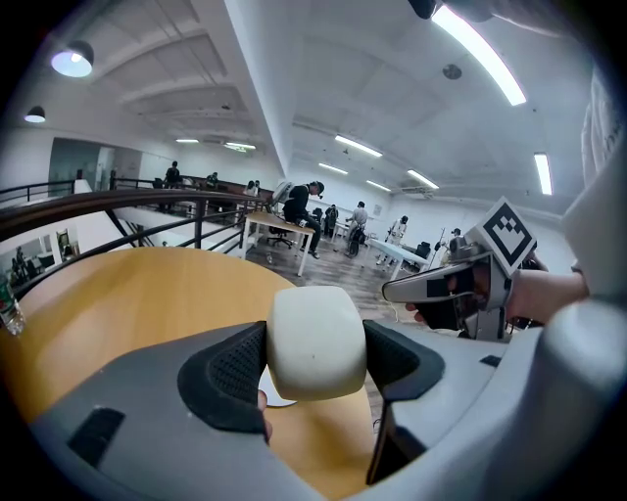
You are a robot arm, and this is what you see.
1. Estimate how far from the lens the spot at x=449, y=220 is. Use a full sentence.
Judging by eye, the spot at x=449, y=220 is 4.1m from the camera.
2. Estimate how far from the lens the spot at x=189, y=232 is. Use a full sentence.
Judging by eye, the spot at x=189, y=232 is 2.8m from the camera.
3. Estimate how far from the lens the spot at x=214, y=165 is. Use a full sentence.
Judging by eye, the spot at x=214, y=165 is 5.1m from the camera.
